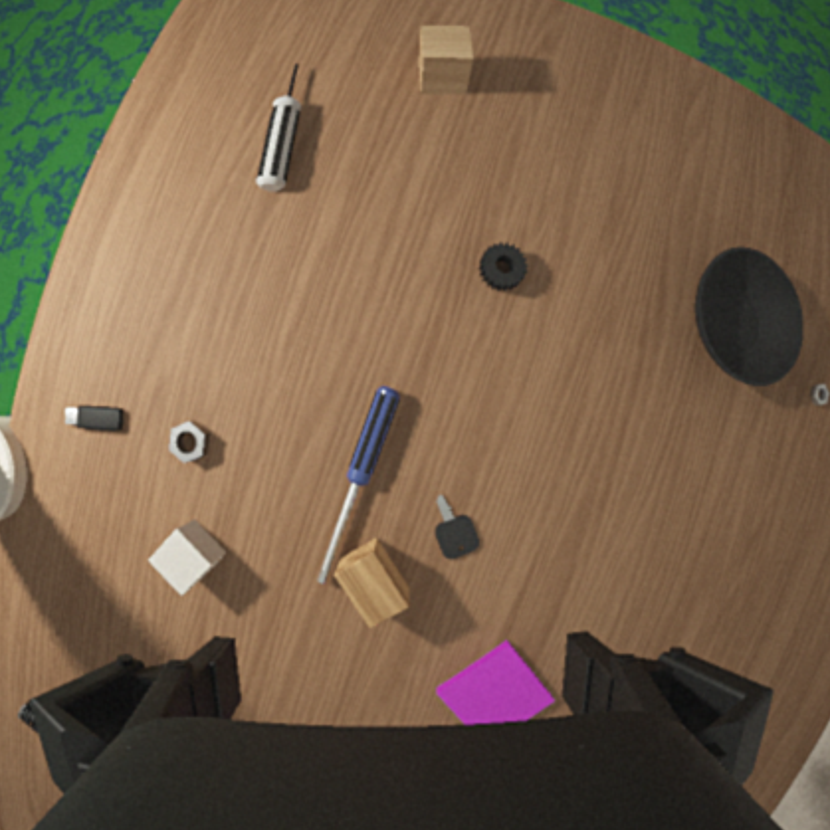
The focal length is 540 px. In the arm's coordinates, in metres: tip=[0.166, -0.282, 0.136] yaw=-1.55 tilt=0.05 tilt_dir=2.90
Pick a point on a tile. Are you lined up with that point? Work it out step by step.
Tile: at (496, 690)
Going straight down, the gripper lands at: (403, 518)
Offset right in the picture ≈ 0.068 m
Offset up in the picture ≈ -0.133 m
Picture right, in the arm's axes = (cos(yaw), sin(yaw)) = (cos(-1.55), sin(-1.55)) = (0.021, -1.000)
Picture up, in the arm's axes = (-sin(yaw), cos(yaw)) = (1.000, 0.021)
Move = offset right · picture right + offset up · picture up = 0.068 · (0.021, -1.000) + (-0.133) · (1.000, 0.021) = (-0.132, -0.071) m
Target = tip + move = (0.166, -0.282) + (-0.132, -0.071) = (0.034, -0.353) m
Distance to move = √((-0.132)² + (-0.071)²) = 0.150 m
Lined up (within 0.02 m)? 0.150 ≥ 0.02, so no
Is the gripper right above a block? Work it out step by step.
Block: at (373, 583)
Going straight down, the gripper lands at: (403, 518)
Offset right in the picture ≈ -0.020 m
Offset up in the picture ≈ -0.034 m
Picture right, in the arm's axes = (cos(yaw), sin(yaw)) = (cos(-1.55), sin(-1.55)) = (0.021, -1.000)
Picture up, in the arm's axes = (-sin(yaw), cos(yaw)) = (1.000, 0.021)
Move = offset right · picture right + offset up · picture up = -0.020 · (0.021, -1.000) + (-0.034) · (1.000, 0.021) = (-0.034, 0.019) m
Target = tip + move = (0.166, -0.282) + (-0.034, 0.019) = (0.132, -0.263) m
Distance to move = √((-0.034)² + 0.019²) = 0.039 m
Lined up (within 0.02 m)? 0.039 ≥ 0.02, so no
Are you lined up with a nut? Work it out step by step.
Nut: at (179, 442)
Going straight down, the gripper lands at: (403, 518)
Offset right in the picture ≈ -0.160 m
Offset up in the picture ≈ 0.056 m
Picture right, in the arm's axes = (cos(yaw), sin(yaw)) = (cos(-1.55), sin(-1.55)) = (0.021, -1.000)
Picture up, in the arm's axes = (-sin(yaw), cos(yaw)) = (1.000, 0.021)
Move = offset right · picture right + offset up · picture up = -0.160 · (0.021, -1.000) + 0.056 · (1.000, 0.021) = (0.053, 0.161) m
Target = tip + move = (0.166, -0.282) + (0.053, 0.161) = (0.219, -0.121) m
Distance to move = √(0.053² + 0.161²) = 0.169 m
Lined up (within 0.02 m)? 0.169 ≥ 0.02, so no
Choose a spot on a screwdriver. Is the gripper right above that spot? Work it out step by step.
Screwdriver: at (363, 460)
Going straight down, the gripper lands at: (403, 518)
Offset right in the picture ≈ -0.026 m
Offset up in the picture ≈ 0.044 m
Picture right, in the arm's axes = (cos(yaw), sin(yaw)) = (cos(-1.55), sin(-1.55)) = (0.021, -1.000)
Picture up, in the arm's axes = (-sin(yaw), cos(yaw)) = (1.000, 0.021)
Move = offset right · picture right + offset up · picture up = -0.026 · (0.021, -1.000) + 0.044 · (1.000, 0.021) = (0.043, 0.027) m
Target = tip + move = (0.166, -0.282) + (0.043, 0.027) = (0.209, -0.255) m
Distance to move = √(0.043² + 0.027²) = 0.051 m
Lined up (within 0.02 m)? 0.051 ≥ 0.02, so no
